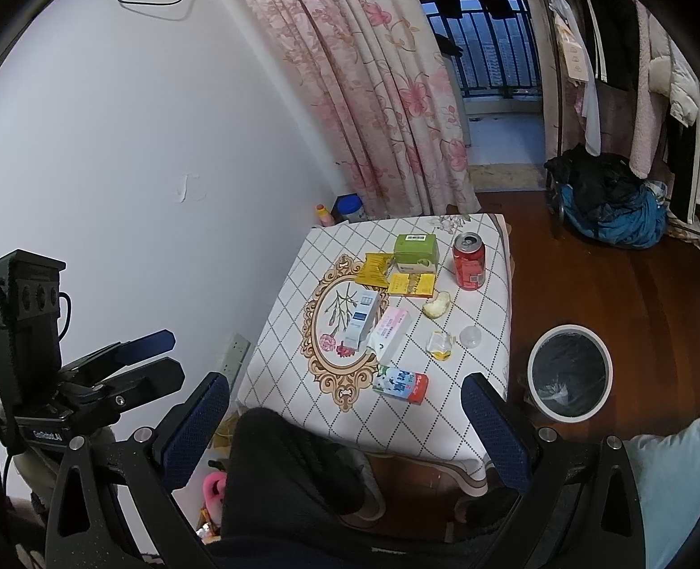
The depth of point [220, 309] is 35 inches.
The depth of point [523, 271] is 38 inches.
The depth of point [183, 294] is 29 inches.
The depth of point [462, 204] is 49 inches.
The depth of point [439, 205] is 51 inches.
